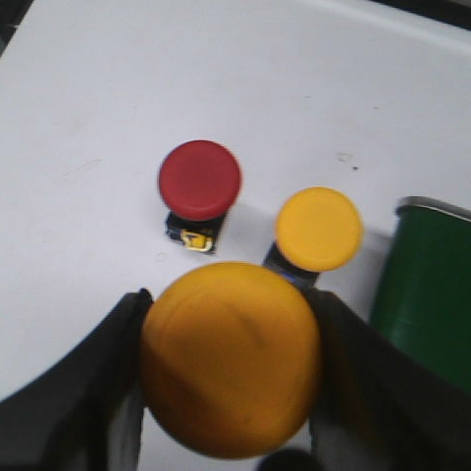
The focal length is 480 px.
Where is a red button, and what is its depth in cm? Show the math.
Position in the image: (200, 174)
Edges: (158, 180), (240, 180)
Span in the image = 240 - 158 = 82 px
True span ≈ 3.7 cm
Distance from the camera = focal length * true span / span in the image = 480 * 3.7 / 82 = 21.7 cm
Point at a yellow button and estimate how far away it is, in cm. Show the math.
Position in the image: (318, 223)
Edges: (276, 229), (362, 229)
Span in the image = 362 - 276 = 86 px
True span ≈ 3.7 cm
Distance from the camera = focal length * true span / span in the image = 480 * 3.7 / 86 = 20.7 cm
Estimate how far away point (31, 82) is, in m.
0.31
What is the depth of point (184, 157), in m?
0.22
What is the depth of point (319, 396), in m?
0.11
